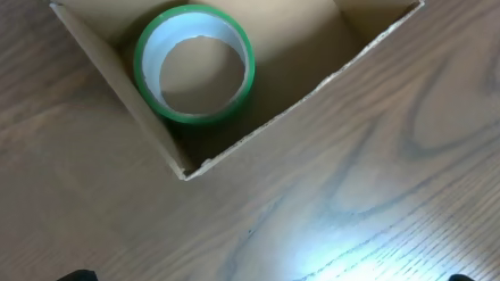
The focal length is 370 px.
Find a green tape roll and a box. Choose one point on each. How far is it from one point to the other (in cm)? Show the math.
Green tape roll: at (189, 21), depth ≈ 28.5 cm
Box: at (317, 7), depth ≈ 32.9 cm
Offset in the image plane ≈ 10.9 cm
Depth offset = 32.9 − 28.5 = 4.4 cm
Distance = √(offset in the image plane² + depth offset²) = √(10.9² + 4.4²) = 11.8 cm
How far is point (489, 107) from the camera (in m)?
0.34
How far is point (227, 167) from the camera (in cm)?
32.5
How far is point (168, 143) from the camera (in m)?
0.25
